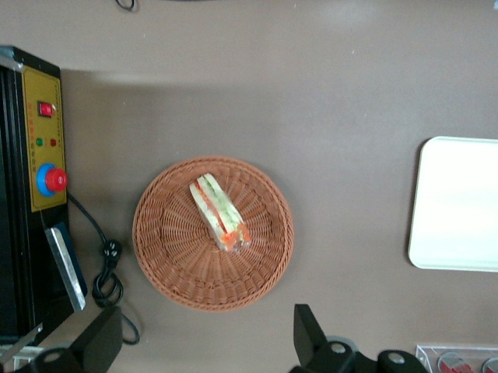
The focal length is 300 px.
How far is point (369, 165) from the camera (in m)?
0.597
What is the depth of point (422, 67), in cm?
58.0
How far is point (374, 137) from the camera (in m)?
0.592
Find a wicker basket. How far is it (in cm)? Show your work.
Position in the image: (167, 265)
Edge pixels: (132, 233), (293, 233)
Apparent span = 293 − 132 = 161 px
Actual span ≈ 29.7 cm
Distance = focal length × actual span ÷ apparent span = 300 × 29.7 ÷ 161 = 55.3 cm
